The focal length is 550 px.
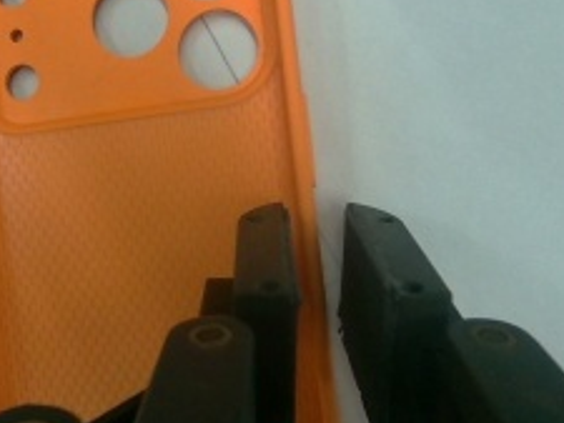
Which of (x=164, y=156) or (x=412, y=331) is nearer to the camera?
(x=412, y=331)

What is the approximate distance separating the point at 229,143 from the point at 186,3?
0.103 feet

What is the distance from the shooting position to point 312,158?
0.10 metres

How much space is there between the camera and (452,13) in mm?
114

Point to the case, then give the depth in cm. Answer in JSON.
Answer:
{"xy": [111, 236], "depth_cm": 11.5}

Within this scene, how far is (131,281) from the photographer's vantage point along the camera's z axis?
11.4 cm

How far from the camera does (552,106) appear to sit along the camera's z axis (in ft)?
0.37

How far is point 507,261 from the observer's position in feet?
0.36

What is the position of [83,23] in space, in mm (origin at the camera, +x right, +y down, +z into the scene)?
(-43, -40, 116)

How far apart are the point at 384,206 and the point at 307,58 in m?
0.04

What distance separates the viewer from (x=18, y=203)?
0.380ft

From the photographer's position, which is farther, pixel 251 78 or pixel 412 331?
pixel 251 78

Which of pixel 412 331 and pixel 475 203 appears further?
pixel 475 203

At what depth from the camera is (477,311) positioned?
0.366ft

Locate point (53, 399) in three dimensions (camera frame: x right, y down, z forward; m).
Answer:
(-0.044, 0.036, 0.103)

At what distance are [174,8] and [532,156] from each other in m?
0.08

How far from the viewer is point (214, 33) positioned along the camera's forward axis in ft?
0.39

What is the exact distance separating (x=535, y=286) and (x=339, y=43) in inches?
2.52
